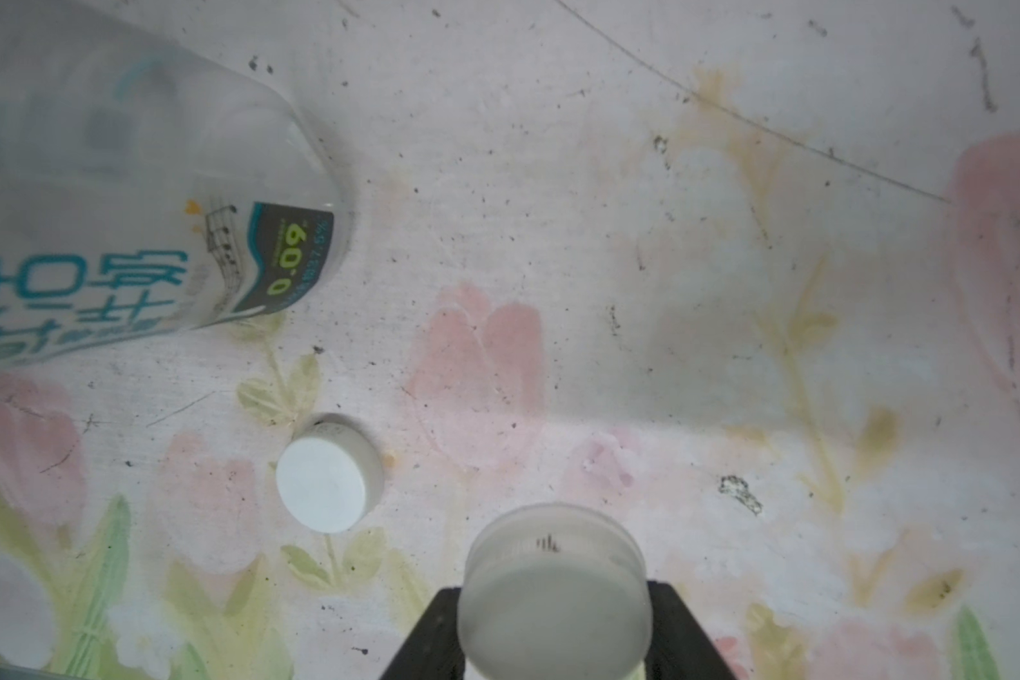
If this photo were rotated 90 degrees clockwise, would the loose cap at (328, 476) end up above or below the held cap at (555, 610)?
1) below
2) above
2
Starting at the camera, which would the arm touch after the longer straight move, the loose cap at (328, 476) or the held cap at (555, 610)?
1) the loose cap
2) the held cap
1
If a tool sweeps the loose cap at (328, 476) rightward in the camera image, does the loose cap at (328, 476) get closer to the held cap at (555, 610)?
1) yes
2) no
1
Which would a lidar pulse from the camera bounce back from later: the loose cap at (328, 476) or the held cap at (555, 610)?
1) the loose cap
2) the held cap
1
